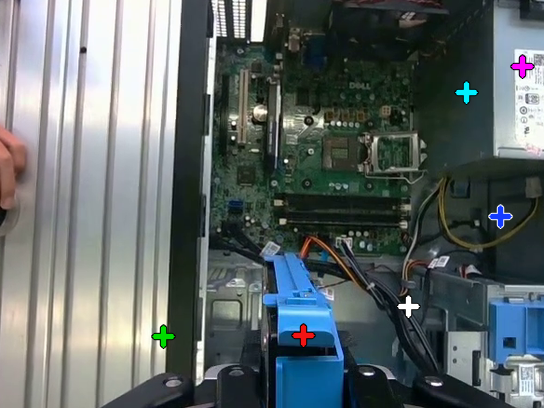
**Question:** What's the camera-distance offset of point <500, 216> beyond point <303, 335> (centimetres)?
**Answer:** 32.4 centimetres

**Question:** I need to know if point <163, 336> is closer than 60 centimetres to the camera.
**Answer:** yes

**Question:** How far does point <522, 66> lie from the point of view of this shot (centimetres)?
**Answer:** 31.1 centimetres

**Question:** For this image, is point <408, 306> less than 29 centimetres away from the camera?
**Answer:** no

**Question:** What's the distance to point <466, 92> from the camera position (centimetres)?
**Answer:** 34.8 centimetres

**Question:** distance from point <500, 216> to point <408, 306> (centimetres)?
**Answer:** 16.2 centimetres

